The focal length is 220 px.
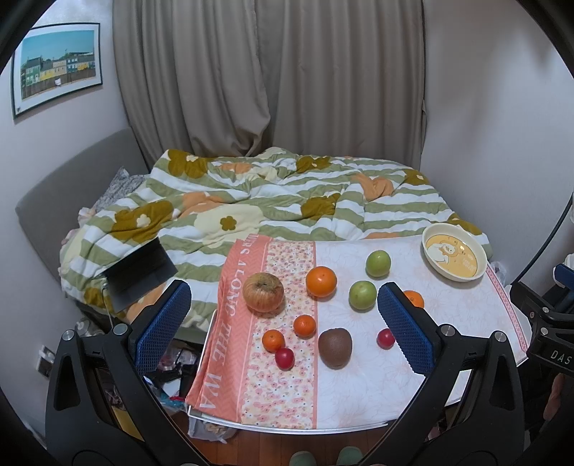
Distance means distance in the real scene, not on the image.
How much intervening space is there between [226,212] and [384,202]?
0.73 m

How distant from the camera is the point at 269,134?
1451mm

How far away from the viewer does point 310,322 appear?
326 mm

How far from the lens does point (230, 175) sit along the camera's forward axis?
1119mm

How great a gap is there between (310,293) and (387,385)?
22.8 centimetres

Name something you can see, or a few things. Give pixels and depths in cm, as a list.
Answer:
- red apple (285,359): 28.1 cm
- cloth-covered table (352,391): 24.5 cm
- kiwi (334,347): 28.0 cm
- striped flowered duvet (273,204): 96.2 cm
- black tablet (138,272): 68.3 cm

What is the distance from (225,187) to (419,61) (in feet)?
4.92

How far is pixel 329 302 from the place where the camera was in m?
0.39

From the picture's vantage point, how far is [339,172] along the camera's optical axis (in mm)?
1210

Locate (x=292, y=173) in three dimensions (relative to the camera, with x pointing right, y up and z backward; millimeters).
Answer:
(41, 260, -1241)

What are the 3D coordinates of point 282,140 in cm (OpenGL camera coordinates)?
(-2.3, 55.0, -147.9)

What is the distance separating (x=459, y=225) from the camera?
64.3 centimetres

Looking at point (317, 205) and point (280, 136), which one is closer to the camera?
point (317, 205)

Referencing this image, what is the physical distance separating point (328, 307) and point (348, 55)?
1411mm

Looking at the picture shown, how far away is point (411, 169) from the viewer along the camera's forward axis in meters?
1.23

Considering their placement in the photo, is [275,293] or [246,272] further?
[246,272]

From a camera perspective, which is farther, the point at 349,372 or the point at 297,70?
the point at 297,70

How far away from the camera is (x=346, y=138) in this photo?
1437 mm
